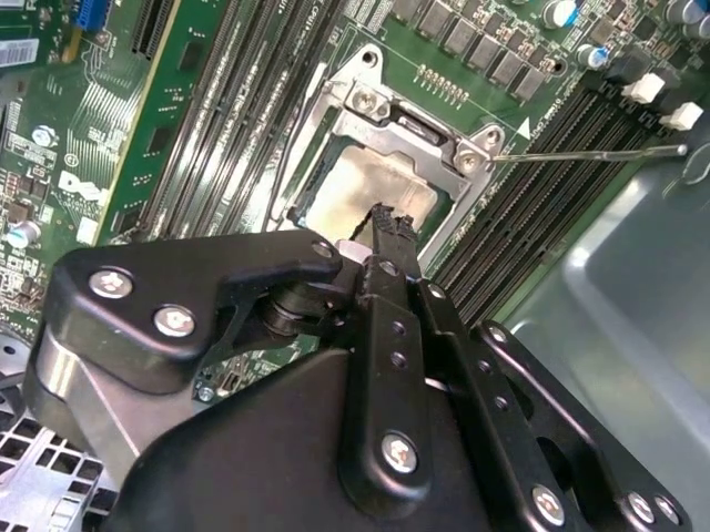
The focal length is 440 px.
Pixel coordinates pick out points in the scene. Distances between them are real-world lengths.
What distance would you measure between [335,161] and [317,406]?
11.4 cm

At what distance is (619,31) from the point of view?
154 millimetres

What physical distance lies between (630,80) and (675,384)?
0.100m

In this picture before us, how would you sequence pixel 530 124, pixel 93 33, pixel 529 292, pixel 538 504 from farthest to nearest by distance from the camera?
1. pixel 529 292
2. pixel 530 124
3. pixel 93 33
4. pixel 538 504

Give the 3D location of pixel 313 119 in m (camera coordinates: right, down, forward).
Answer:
(-0.015, -0.054, 0.164)

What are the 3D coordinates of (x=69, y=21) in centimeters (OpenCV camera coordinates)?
(-8.6, -7.4, 13.3)

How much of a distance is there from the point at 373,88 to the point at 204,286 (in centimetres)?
10.9

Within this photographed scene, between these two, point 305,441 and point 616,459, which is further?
point 616,459

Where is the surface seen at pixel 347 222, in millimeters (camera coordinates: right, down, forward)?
(-2, -17, 178)

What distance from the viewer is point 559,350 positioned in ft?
0.596

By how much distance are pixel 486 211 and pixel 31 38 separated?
0.164 metres

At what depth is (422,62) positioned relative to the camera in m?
0.157

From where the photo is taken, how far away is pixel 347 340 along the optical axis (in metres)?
0.096

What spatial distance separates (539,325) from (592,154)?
0.250 feet

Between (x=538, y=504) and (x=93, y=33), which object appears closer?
(x=538, y=504)

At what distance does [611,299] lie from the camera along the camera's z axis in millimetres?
172

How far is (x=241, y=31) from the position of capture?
0.483 feet

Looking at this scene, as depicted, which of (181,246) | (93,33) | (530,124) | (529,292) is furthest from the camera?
(529,292)

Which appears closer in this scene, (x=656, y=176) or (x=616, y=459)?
(x=616, y=459)

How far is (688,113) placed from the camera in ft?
0.497

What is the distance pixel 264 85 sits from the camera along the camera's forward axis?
0.157m

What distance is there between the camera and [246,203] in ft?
0.586

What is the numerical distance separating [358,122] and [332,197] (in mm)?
30
